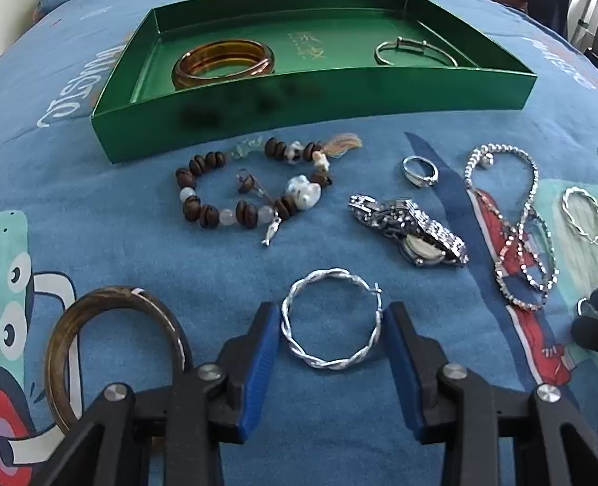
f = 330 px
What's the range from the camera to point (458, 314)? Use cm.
11.9 cm.
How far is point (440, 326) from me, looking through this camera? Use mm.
117 mm.
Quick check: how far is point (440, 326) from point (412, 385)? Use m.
0.050 m.
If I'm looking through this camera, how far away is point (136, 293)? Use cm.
12.3 cm.
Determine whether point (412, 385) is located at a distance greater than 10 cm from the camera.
No.
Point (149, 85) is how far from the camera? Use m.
0.211 m.
